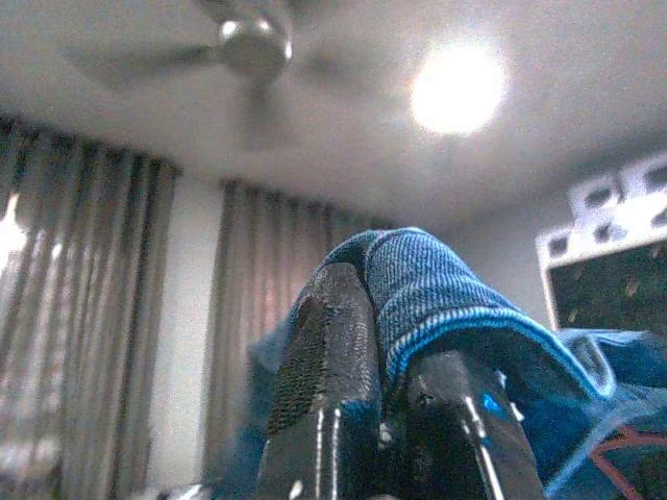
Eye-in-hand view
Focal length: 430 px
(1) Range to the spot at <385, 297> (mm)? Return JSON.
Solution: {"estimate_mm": 73}
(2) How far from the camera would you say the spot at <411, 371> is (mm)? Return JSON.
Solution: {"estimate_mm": 60}
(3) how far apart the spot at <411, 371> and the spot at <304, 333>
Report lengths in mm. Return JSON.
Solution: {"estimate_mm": 17}
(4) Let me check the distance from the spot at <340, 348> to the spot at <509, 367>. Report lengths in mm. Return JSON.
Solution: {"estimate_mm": 29}
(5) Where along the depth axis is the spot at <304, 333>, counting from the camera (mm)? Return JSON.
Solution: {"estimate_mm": 67}
